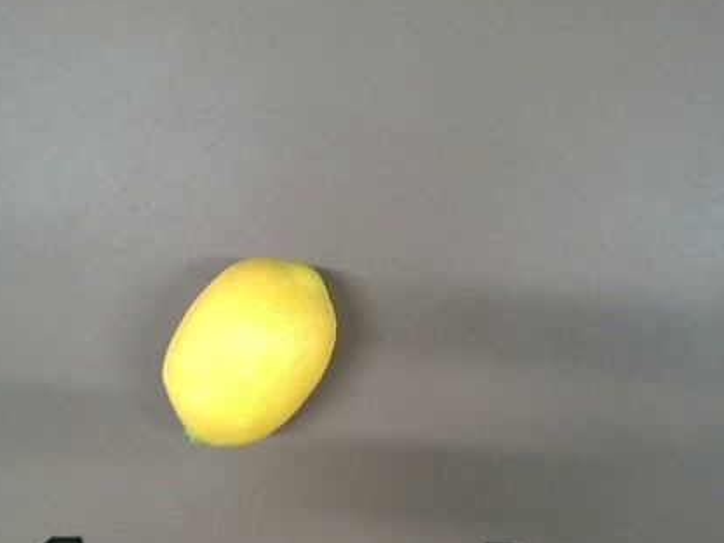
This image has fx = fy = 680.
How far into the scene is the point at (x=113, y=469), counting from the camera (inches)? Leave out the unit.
12.4
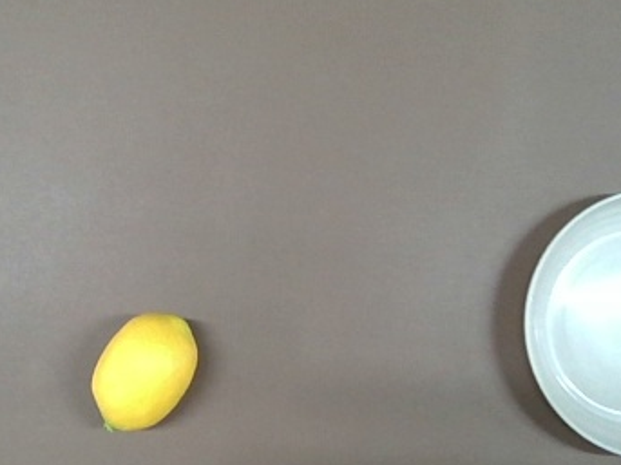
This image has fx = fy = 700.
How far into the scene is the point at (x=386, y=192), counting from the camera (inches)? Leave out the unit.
21.3
